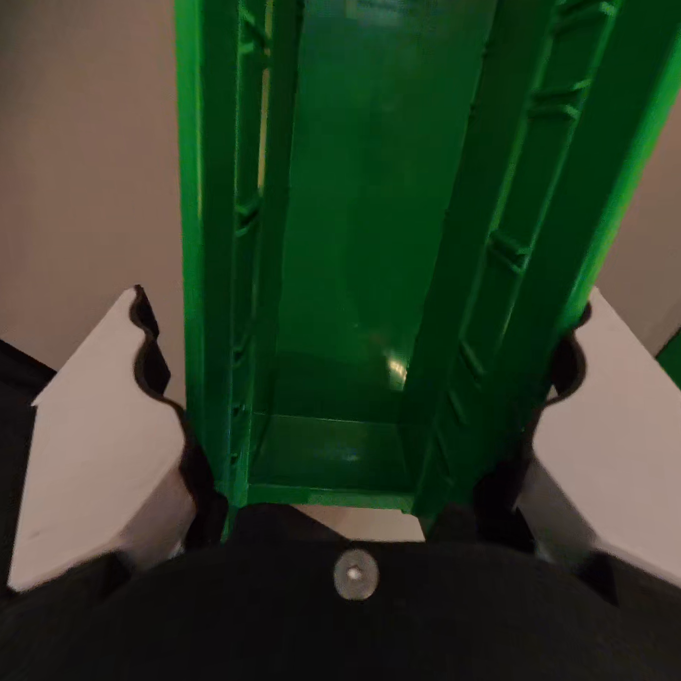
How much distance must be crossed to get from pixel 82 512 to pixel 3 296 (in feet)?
0.690

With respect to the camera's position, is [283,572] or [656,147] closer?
[283,572]

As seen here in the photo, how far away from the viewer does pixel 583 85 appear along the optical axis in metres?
0.091

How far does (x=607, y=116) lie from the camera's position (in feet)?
0.277

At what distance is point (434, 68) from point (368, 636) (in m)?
0.172

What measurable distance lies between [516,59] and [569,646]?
15.1 centimetres

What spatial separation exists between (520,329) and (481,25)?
118mm

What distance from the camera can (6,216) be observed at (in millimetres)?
193

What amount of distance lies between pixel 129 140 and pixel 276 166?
3.37 inches

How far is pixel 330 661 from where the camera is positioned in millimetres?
46

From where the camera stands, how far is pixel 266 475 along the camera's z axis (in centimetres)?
19.2

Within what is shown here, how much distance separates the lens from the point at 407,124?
150 mm

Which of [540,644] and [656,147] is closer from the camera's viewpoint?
[540,644]

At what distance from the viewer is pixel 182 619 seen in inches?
1.95

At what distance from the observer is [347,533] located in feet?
0.981

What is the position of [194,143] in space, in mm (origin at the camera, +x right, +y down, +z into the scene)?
(-32, -44, 82)

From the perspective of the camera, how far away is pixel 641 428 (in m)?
0.073

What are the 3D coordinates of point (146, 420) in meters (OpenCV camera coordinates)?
(-0.037, 0.015, 0.078)

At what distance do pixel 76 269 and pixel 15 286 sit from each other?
0.117ft

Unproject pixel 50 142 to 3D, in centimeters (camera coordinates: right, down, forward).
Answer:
(-13.1, -9.1, 17.6)
